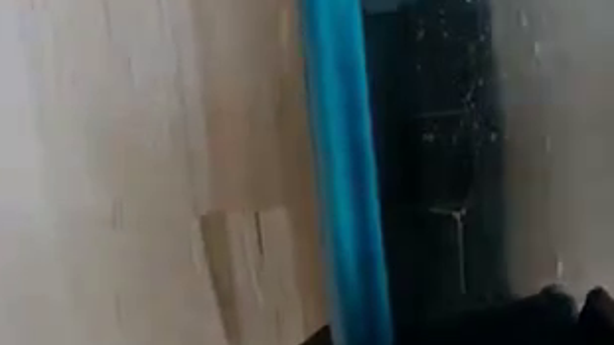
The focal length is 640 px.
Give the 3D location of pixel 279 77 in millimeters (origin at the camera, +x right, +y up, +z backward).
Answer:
(-5, 19, -137)

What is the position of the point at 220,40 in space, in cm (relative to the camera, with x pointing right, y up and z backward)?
(-1.7, 2.6, -13.6)

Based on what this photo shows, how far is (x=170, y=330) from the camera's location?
135mm

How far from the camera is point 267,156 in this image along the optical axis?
0.449 feet

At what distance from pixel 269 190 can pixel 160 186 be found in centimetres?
2.1

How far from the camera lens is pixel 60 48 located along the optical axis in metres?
0.13

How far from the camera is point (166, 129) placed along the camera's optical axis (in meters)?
0.14

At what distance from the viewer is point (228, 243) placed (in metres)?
0.14

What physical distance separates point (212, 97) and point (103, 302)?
0.05m

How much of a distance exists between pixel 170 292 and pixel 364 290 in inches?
3.00

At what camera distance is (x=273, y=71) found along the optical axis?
5.39 inches

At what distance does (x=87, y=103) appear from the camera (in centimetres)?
13.4

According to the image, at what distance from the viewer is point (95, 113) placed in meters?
0.13

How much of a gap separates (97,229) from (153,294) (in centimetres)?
1.6

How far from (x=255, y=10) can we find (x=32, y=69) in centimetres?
4.3

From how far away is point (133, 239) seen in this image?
0.13 meters

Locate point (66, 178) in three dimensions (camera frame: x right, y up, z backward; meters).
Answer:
(-0.045, -0.001, -0.133)

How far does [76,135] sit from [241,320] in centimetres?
4.8
